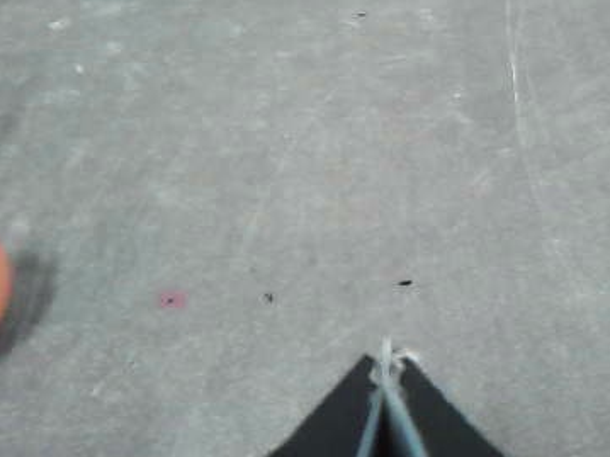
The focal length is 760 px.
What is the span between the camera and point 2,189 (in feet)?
1.184

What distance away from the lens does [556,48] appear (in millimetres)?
430

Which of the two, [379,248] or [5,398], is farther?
[379,248]

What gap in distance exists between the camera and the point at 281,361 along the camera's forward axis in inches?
10.60

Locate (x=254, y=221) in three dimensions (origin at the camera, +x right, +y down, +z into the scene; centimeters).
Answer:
(-2.1, -0.3, 32.9)

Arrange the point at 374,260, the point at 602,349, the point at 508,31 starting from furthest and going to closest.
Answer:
the point at 508,31
the point at 374,260
the point at 602,349

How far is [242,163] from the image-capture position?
363 millimetres

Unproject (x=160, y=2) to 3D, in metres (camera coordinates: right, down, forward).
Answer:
(-0.092, -0.146, 0.509)

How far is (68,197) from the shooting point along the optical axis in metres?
0.352

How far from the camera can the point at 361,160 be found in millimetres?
358

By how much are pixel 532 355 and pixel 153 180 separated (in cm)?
18.8

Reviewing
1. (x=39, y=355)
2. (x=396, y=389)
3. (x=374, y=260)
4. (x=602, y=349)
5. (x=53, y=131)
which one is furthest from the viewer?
(x=53, y=131)

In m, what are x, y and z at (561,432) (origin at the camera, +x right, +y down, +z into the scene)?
(0.081, 0.065, 0.236)

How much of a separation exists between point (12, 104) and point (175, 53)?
91mm

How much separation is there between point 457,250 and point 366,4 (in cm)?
24.1

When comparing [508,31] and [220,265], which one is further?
[508,31]

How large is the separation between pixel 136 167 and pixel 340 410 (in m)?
0.280

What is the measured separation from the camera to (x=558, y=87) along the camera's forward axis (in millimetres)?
396

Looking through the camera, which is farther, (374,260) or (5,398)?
(374,260)

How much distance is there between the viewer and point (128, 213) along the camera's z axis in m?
0.341

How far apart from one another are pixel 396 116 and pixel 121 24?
7.85 inches

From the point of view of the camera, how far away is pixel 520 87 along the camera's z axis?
0.399 m
